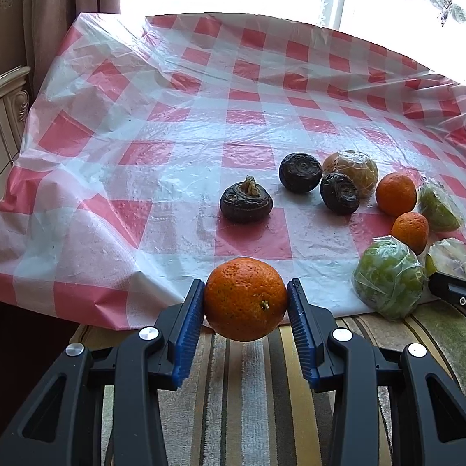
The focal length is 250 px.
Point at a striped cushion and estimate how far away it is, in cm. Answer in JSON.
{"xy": [245, 419], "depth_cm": 9.8}
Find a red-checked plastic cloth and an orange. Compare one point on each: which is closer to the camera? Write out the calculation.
Red-checked plastic cloth: pixel (149, 115), depth ≈ 32.7 cm
Orange: pixel (245, 299), depth ≈ 10.4 cm
Comparison: 10.4 < 32.7
Answer: orange
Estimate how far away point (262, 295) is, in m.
0.10
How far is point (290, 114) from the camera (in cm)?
38.2
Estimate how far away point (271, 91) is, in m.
0.47
